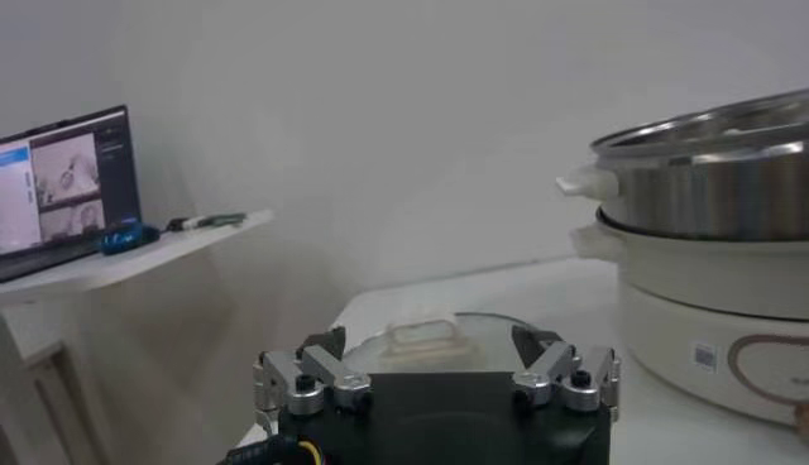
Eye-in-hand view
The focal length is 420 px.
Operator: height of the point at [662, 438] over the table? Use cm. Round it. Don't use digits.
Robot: zero centimetres
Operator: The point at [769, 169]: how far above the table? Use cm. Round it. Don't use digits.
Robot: twenty centimetres
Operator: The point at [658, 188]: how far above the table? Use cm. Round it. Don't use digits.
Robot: nineteen centimetres
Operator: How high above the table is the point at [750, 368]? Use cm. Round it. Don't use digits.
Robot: five centimetres
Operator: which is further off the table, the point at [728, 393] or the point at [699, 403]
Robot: the point at [728, 393]
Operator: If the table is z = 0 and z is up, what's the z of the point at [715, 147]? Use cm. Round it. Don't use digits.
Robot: twenty-two centimetres
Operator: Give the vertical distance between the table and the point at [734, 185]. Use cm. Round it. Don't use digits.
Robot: nineteen centimetres
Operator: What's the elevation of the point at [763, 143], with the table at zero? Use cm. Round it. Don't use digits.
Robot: twenty-one centimetres
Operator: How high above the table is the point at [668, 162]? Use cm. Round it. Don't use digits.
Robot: twenty-one centimetres
